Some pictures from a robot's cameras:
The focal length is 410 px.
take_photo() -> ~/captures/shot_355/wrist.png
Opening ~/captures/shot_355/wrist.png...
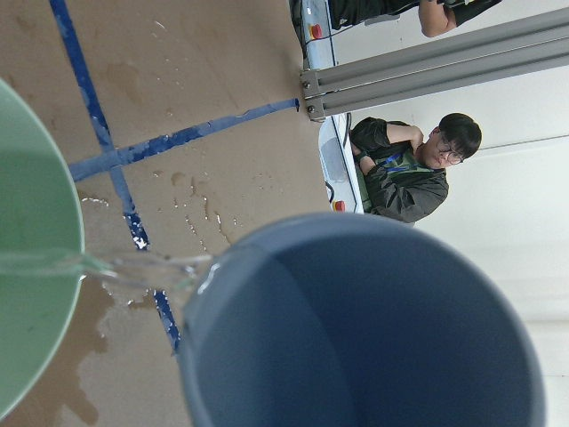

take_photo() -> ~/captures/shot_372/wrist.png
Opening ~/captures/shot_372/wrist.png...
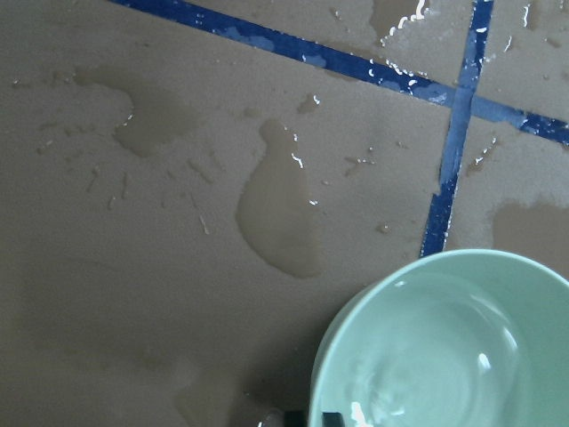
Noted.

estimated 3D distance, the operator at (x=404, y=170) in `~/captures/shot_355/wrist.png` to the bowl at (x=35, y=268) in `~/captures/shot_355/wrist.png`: 180 cm
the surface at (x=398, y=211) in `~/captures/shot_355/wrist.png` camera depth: 174 cm
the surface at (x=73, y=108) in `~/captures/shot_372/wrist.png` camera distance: 17 cm
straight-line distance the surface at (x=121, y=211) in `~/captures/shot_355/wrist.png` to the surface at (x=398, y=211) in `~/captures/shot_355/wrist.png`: 161 cm
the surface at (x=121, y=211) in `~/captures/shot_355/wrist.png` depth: 24 cm
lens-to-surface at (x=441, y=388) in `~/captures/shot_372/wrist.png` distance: 18 cm
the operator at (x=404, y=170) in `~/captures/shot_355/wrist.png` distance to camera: 183 cm
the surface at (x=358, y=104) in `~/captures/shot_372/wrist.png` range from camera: 19 cm
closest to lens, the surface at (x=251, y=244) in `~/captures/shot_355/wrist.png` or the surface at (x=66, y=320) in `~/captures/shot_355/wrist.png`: the surface at (x=66, y=320) in `~/captures/shot_355/wrist.png`
